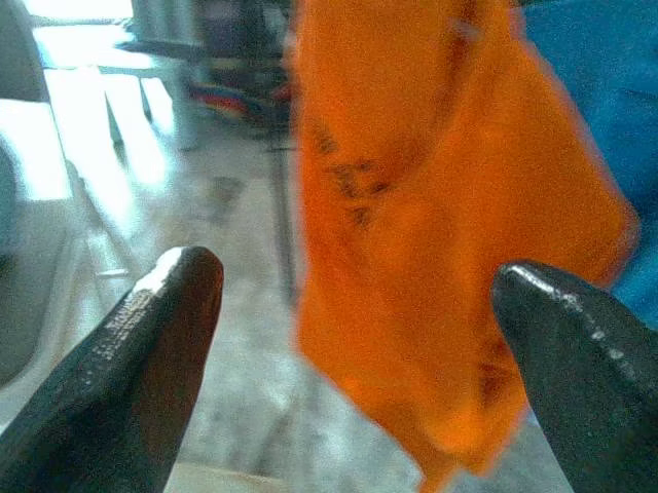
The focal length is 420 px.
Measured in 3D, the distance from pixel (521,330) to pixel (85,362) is 0.082 m.
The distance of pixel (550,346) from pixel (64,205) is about 0.744 m.
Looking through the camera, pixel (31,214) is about 0.632 m away.
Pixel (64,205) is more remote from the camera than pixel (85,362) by 0.594 m.
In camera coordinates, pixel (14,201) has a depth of 0.537 m.
